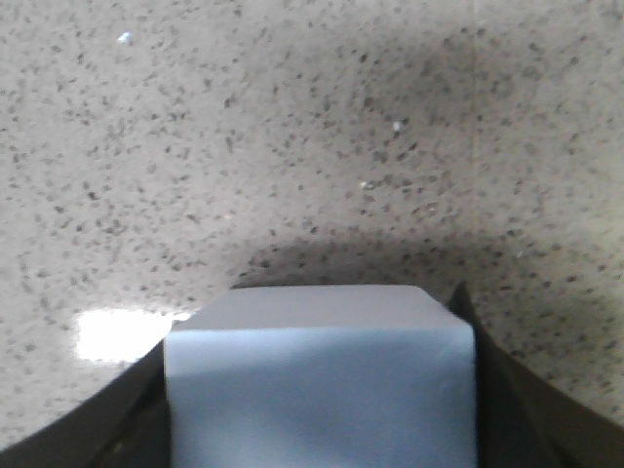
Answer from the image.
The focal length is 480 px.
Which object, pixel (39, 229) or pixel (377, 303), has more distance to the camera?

Of pixel (39, 229) and pixel (377, 303), the one with the larger depth is pixel (39, 229).

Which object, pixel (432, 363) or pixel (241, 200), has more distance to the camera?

Of pixel (432, 363) and pixel (241, 200), the one with the larger depth is pixel (241, 200).

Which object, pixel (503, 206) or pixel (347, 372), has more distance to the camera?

Of pixel (503, 206) and pixel (347, 372), the one with the larger depth is pixel (503, 206).

